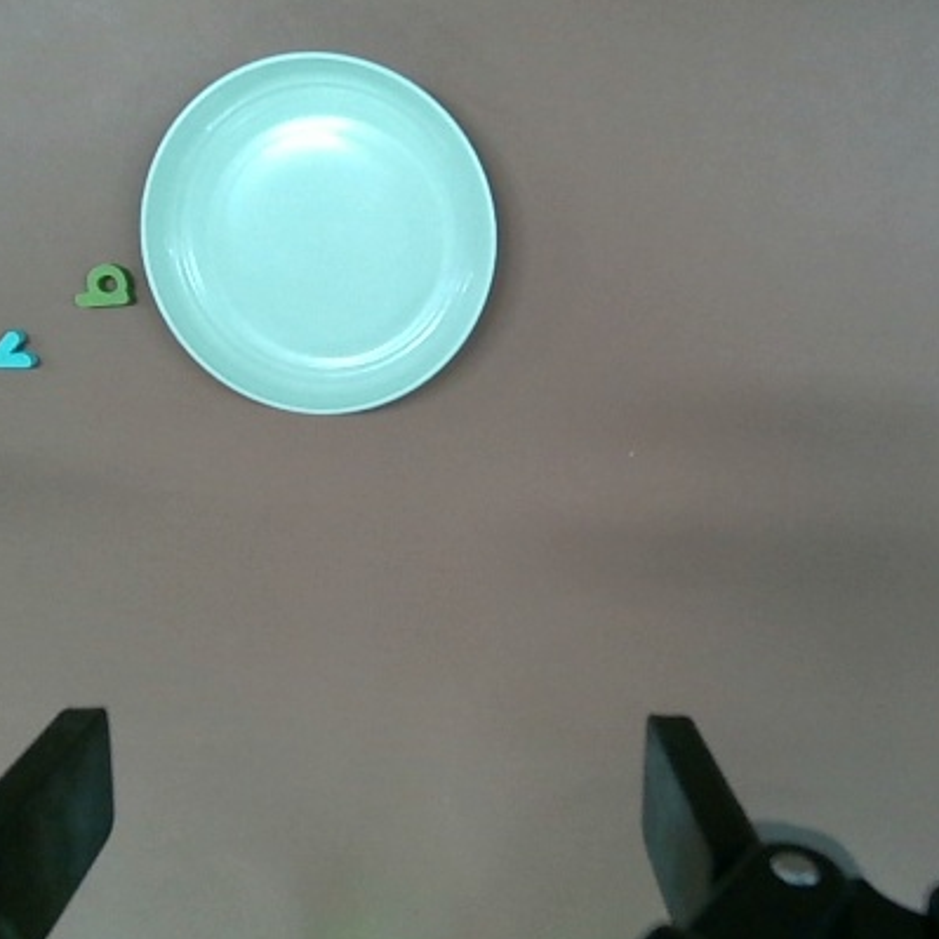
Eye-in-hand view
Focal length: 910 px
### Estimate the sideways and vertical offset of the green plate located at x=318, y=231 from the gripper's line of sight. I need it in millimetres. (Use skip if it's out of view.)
left 59 mm; up 116 mm

